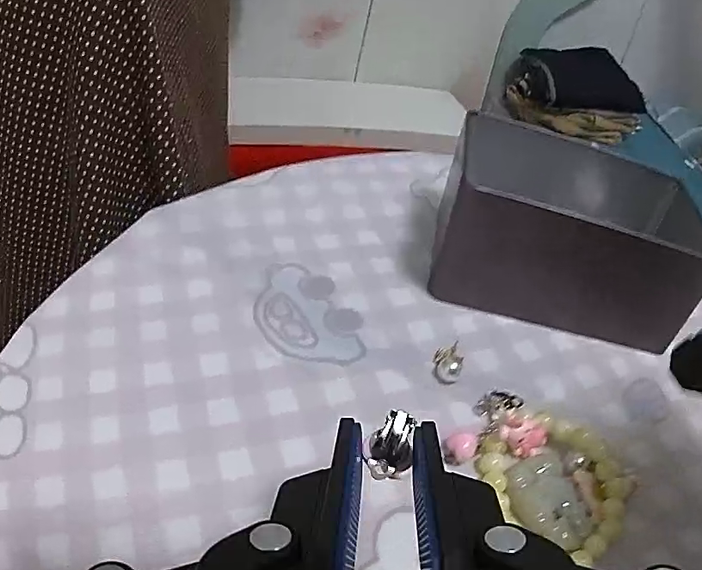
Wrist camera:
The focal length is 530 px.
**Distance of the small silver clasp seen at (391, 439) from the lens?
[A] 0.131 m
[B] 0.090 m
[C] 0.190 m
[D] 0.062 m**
A

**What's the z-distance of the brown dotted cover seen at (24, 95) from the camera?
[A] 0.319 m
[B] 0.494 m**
B

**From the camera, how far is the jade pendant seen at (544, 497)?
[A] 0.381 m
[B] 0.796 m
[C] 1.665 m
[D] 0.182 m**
D

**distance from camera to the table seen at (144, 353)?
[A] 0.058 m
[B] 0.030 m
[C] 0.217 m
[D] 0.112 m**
C

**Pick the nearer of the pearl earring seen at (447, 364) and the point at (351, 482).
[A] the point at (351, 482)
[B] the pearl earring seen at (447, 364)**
A

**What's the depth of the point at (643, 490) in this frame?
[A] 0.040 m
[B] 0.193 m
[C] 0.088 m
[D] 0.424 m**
B

